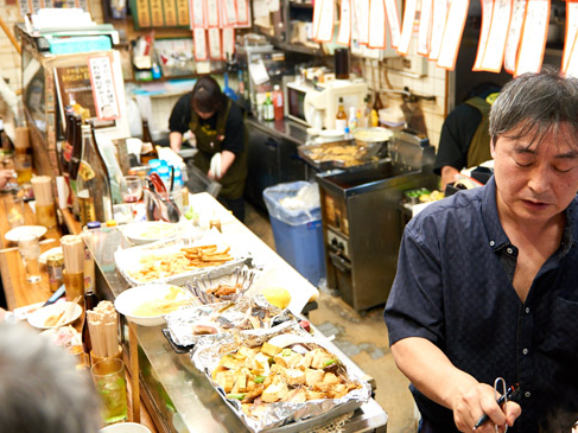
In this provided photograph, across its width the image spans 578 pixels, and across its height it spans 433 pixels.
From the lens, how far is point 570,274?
171cm

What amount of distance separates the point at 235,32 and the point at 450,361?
6.38m

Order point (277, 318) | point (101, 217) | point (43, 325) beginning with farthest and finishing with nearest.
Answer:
1. point (101, 217)
2. point (43, 325)
3. point (277, 318)

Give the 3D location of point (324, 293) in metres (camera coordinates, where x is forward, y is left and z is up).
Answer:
(5.29, -0.31, -0.65)

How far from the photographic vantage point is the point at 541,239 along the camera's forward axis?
1.74m

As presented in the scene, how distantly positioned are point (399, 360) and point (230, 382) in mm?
483

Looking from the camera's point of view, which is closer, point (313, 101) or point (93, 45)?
point (93, 45)

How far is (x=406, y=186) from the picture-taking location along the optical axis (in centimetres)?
474

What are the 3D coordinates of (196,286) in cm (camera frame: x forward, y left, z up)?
(229, 33, -25)

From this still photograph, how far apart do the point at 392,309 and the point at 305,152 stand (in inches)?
139

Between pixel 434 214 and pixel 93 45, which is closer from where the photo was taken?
pixel 434 214

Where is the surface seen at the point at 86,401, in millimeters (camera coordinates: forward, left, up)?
(725, 224, -205)

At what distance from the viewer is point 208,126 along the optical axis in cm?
578

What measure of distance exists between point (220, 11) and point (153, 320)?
231 inches

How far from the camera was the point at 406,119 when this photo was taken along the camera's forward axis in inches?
218

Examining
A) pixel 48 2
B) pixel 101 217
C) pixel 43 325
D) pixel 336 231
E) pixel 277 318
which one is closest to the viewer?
pixel 277 318

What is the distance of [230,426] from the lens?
1.63m

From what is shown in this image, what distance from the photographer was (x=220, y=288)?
2.24 meters

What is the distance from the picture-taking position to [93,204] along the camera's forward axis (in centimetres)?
336

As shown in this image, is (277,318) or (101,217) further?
(101,217)

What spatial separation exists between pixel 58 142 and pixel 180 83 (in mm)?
3638

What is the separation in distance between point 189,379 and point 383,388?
247 cm

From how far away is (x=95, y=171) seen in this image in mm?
3265
